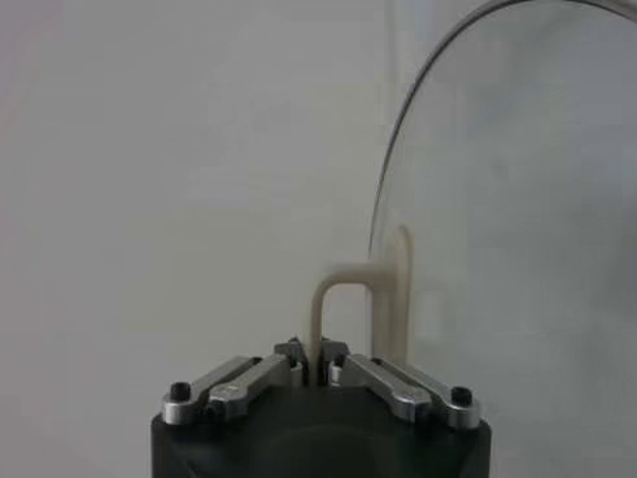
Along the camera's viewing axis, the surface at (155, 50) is 54.4 cm out.
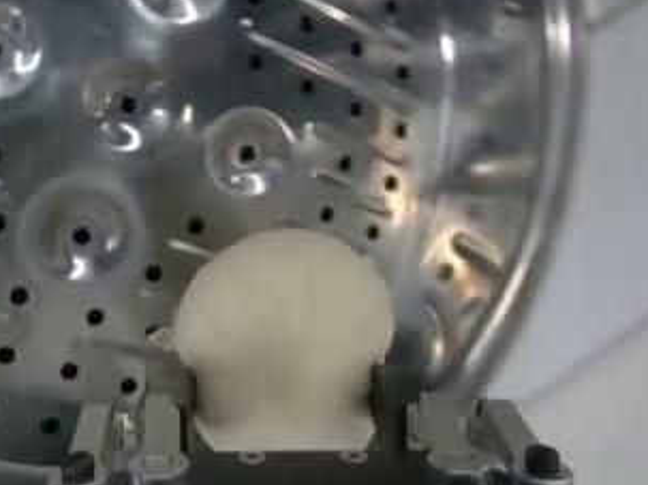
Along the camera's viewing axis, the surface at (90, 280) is 26.0 cm out.
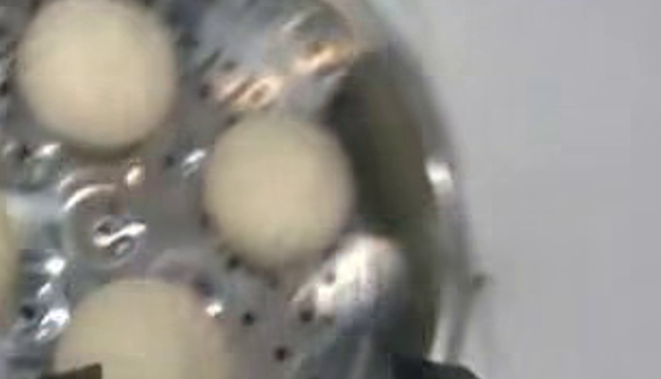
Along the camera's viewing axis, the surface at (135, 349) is 25.5 cm out.
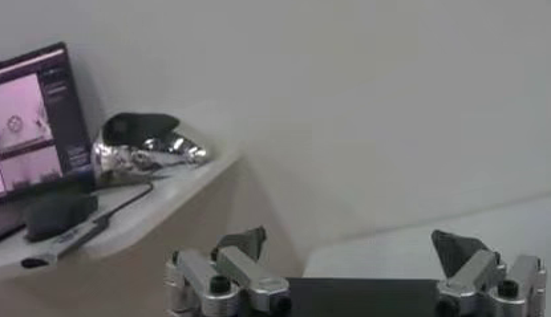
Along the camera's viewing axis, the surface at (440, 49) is 63.7 cm out.
